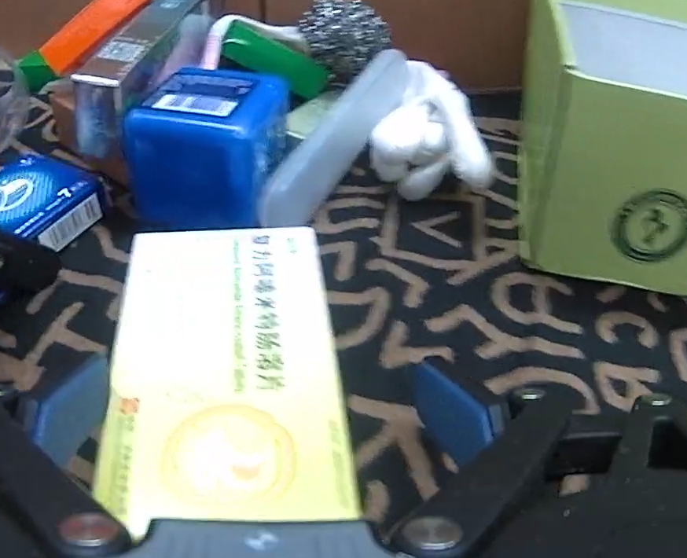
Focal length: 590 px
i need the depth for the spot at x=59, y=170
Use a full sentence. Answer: The range from the camera to the spot at x=59, y=170 is 22.5 cm.
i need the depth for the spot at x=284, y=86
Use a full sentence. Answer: The range from the camera to the spot at x=284, y=86 is 23.1 cm.
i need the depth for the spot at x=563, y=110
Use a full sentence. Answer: The range from the camera to the spot at x=563, y=110 is 17.4 cm.
